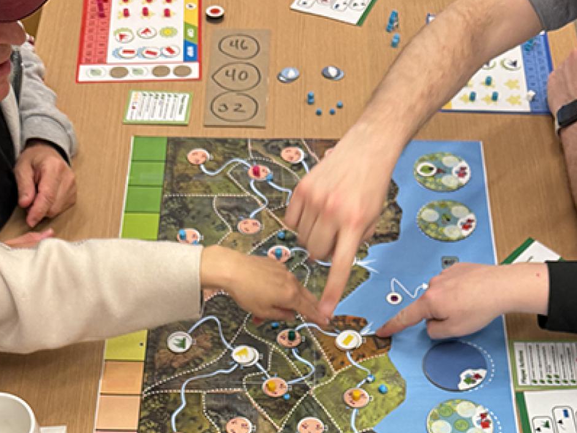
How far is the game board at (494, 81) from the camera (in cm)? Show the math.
Endpoints: (442, 109), (548, 109)
True size ≈ 21.2 cm
Size in the image = 548 − 442 = 106 px
Focal length ≈ 850 px
Depth = focal length × true size / size in the image = 850 × 21.2 / 106 = 170.0 cm
